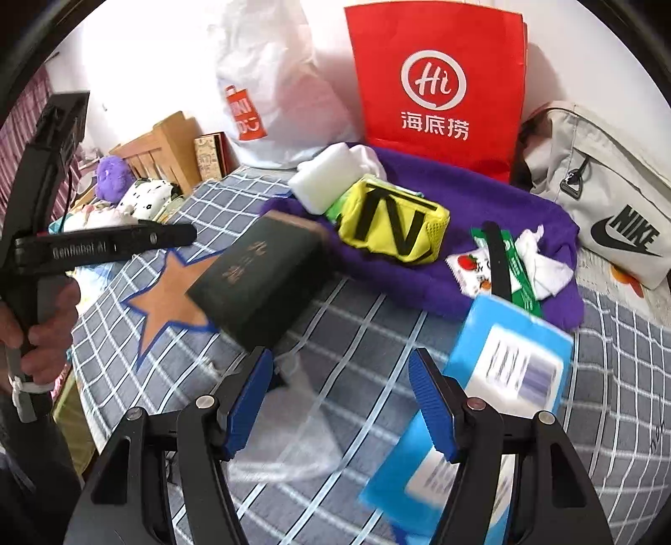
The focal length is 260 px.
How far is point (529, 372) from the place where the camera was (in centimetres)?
12.2

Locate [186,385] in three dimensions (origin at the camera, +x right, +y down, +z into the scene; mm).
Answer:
(-151, 99, 207)

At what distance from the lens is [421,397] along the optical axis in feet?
0.315

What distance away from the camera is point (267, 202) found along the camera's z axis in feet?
0.959

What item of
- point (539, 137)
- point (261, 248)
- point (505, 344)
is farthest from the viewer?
point (539, 137)

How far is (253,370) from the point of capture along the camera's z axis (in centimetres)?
9.2

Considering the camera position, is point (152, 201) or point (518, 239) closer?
point (518, 239)

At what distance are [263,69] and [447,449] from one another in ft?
1.365

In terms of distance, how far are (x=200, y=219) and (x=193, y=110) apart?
2.027 ft

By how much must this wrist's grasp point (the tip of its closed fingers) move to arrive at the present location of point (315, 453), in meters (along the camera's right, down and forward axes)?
(-0.020, 0.091, 0.036)

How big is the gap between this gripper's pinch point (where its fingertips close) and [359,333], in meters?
0.095

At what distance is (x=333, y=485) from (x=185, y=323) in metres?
0.228

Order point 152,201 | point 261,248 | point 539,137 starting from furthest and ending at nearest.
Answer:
point 152,201
point 539,137
point 261,248

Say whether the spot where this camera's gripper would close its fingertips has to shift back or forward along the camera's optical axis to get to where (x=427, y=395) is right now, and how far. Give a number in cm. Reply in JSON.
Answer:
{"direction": "back", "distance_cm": 3.9}

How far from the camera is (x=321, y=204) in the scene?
28.3 cm

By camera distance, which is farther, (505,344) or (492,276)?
(492,276)

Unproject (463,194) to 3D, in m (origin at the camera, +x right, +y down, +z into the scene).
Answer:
(0.167, -0.124, 0.309)

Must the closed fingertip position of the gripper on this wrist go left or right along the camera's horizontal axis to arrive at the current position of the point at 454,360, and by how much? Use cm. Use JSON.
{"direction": "right", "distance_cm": 6.8}

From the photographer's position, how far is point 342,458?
0.161 m

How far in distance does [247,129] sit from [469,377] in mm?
441

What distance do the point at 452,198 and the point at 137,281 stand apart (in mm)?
476

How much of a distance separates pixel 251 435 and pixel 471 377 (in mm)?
172

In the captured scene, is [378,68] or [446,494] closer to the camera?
[446,494]

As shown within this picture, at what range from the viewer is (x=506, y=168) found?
0.268 metres

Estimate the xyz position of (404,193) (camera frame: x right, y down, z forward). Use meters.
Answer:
(0.066, -0.096, 0.250)

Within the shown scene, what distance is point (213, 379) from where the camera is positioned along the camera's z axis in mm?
211

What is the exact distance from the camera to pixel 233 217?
36.1 centimetres
